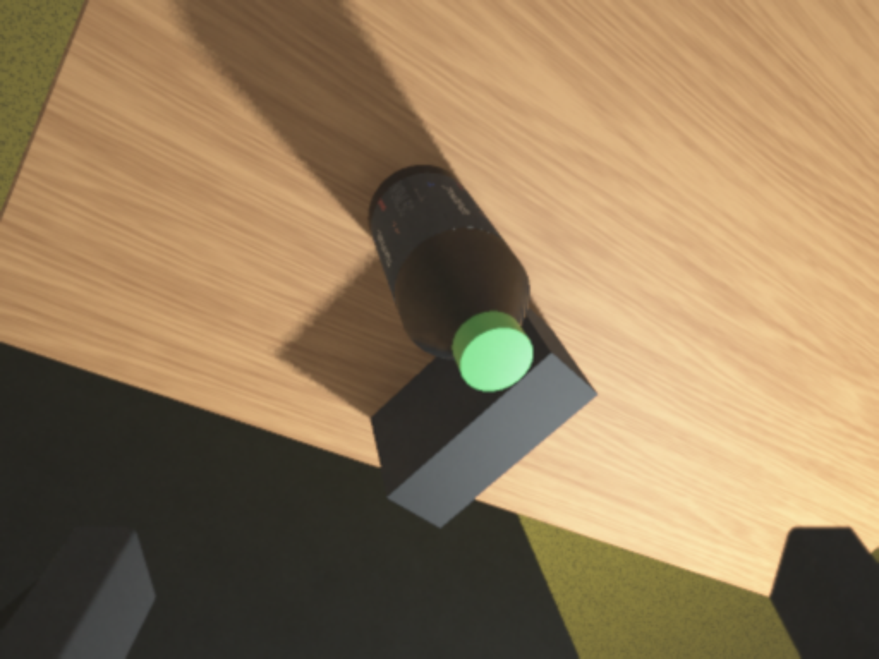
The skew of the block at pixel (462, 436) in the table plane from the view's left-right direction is 43°.
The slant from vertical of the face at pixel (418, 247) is 0°.
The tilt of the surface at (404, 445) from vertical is 0°.
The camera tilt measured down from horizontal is 55°.
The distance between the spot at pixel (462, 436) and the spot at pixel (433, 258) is 14 centimeters.
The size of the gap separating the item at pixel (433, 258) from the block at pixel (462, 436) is 5 centimeters.
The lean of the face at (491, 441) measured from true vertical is 90°.
